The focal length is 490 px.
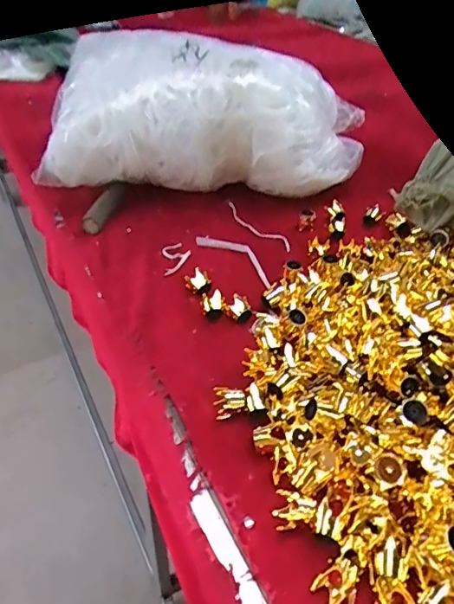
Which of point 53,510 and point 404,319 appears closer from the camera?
point 404,319

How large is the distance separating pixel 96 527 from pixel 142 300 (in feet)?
2.59

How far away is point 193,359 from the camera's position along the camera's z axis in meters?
0.49

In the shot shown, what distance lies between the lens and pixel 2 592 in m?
1.04

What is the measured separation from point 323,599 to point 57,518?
0.97 meters

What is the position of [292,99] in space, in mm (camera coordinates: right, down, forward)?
(96, -297, 710)

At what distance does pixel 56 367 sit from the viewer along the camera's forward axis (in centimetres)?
150.0

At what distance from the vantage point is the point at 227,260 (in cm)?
65.5

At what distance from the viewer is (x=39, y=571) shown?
3.510 ft

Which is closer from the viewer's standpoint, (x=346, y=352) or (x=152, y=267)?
(x=346, y=352)

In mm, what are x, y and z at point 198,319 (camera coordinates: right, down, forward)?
(-32, 20, 551)

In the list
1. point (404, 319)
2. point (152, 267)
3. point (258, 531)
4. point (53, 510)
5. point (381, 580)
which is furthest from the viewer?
point (53, 510)

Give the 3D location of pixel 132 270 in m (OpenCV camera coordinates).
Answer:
(-0.116, -0.039, 0.596)

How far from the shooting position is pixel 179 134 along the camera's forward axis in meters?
0.68

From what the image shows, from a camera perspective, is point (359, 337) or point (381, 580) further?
point (359, 337)

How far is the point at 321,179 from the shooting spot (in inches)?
30.41

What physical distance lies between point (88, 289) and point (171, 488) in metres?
0.29

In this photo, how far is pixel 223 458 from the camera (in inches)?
16.38

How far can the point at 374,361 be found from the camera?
1.483 ft

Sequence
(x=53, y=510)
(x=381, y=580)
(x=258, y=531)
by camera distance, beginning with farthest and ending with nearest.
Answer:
1. (x=53, y=510)
2. (x=258, y=531)
3. (x=381, y=580)

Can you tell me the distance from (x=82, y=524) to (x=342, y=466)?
92.7cm

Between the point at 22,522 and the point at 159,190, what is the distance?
869 mm

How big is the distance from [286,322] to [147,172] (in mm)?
350
